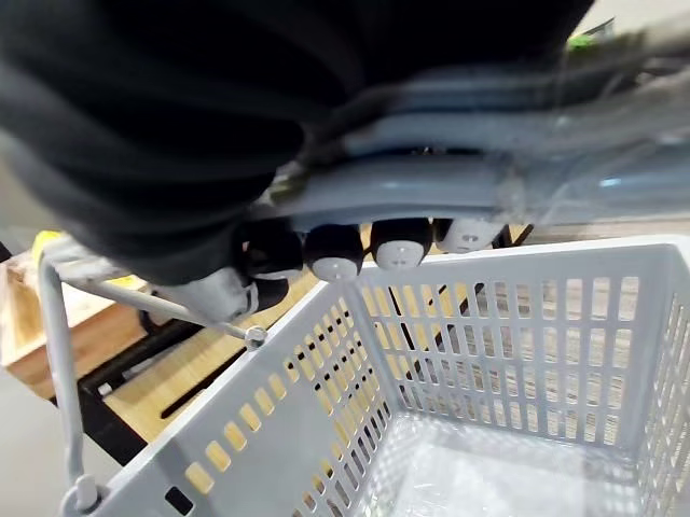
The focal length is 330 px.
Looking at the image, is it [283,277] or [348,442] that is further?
[348,442]

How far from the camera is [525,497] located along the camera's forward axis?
27.7cm

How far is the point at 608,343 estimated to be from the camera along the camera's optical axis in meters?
0.24

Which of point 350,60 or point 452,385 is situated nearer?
point 350,60

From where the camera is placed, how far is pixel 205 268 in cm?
7.7

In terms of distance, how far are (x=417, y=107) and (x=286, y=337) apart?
225 millimetres

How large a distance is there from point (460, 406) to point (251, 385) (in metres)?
0.22

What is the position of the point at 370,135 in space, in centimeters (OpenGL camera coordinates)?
(0.7, 2.9, -6.9)

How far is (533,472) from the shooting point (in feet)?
0.96

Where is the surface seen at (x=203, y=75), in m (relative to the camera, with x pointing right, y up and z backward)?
(-0.018, 0.027, -0.045)

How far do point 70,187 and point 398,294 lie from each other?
0.28 metres

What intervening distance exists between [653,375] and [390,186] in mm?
281

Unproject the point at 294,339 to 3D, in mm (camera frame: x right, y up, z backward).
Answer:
(-34, -57, -269)

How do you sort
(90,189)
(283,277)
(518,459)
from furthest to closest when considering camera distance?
(518,459) → (283,277) → (90,189)

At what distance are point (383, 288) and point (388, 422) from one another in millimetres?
163

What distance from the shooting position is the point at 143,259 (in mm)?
66

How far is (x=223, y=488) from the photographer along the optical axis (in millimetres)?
219

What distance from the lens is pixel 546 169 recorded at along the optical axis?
62 mm

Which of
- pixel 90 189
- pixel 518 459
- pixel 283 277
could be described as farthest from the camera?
pixel 518 459

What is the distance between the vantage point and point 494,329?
10.87 inches

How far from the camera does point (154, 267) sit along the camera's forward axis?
0.07 m

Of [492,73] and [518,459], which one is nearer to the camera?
[492,73]

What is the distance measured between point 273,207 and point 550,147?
60mm
